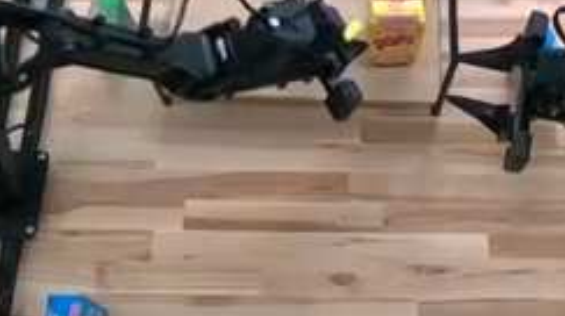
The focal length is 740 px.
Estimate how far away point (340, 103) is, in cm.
92.2
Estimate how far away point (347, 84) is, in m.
0.924
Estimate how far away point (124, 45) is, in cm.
77.8
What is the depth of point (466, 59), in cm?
86.0
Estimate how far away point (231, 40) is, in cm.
87.0
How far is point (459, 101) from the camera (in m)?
0.835
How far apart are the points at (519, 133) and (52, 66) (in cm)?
48.9
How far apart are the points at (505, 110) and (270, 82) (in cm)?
28.5
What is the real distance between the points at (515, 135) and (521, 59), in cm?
10.2
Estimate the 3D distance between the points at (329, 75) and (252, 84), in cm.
11.1
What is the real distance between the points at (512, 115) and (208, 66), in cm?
34.7
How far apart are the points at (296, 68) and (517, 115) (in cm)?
27.3
